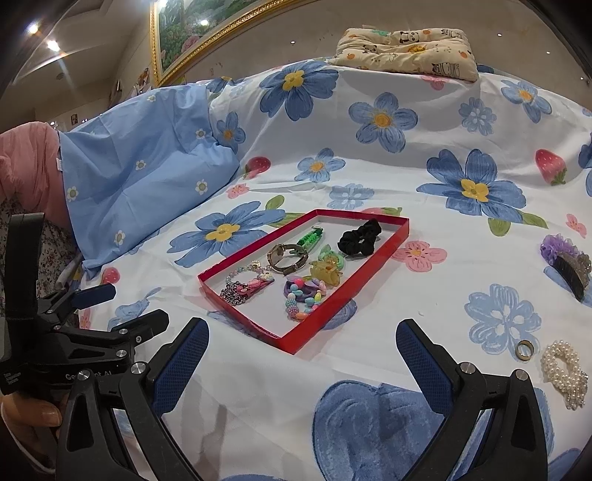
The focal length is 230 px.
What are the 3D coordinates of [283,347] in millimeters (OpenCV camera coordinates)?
(-15, 82, 189)

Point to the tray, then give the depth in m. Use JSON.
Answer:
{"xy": [314, 329], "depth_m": 0.215}

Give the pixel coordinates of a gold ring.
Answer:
(525,349)

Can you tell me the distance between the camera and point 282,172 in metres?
0.67

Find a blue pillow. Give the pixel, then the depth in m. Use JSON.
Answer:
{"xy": [148, 178], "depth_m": 0.622}

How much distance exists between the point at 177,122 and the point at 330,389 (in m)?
1.02

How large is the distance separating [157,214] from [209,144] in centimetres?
39.3

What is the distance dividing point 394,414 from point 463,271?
0.719 feet

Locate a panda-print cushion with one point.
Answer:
(407, 51)

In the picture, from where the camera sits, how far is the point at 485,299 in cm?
19.5

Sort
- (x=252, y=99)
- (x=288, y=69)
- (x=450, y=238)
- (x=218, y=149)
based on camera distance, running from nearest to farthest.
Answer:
(x=450, y=238)
(x=288, y=69)
(x=252, y=99)
(x=218, y=149)

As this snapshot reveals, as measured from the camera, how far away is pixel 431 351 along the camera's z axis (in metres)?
0.07

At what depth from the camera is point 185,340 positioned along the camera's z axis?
0.08 m

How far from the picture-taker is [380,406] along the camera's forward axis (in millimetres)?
115

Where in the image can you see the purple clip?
(564,260)

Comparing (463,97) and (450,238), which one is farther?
(463,97)

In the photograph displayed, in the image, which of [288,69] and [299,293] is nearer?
[299,293]

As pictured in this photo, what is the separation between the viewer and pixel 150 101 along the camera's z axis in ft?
2.08

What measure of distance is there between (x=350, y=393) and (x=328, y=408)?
18mm

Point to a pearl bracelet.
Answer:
[564, 370]

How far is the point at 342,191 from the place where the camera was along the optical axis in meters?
0.54

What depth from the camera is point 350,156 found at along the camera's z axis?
582mm

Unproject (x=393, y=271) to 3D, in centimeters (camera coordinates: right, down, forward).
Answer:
(12.3, 2.2, 28.3)
